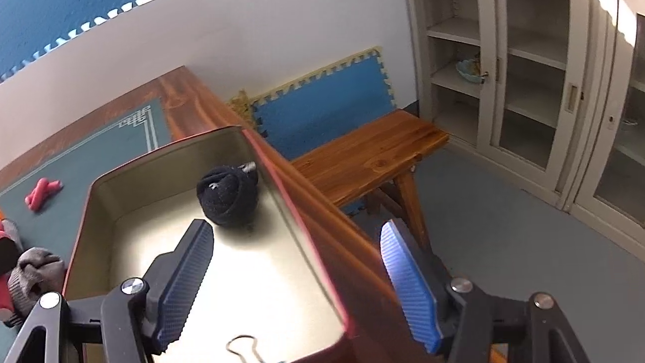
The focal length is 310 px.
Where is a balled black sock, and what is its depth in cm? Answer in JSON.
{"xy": [228, 196], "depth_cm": 24.3}
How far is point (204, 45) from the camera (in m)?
0.886
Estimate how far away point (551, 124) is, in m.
0.884
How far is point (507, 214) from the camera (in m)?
0.987
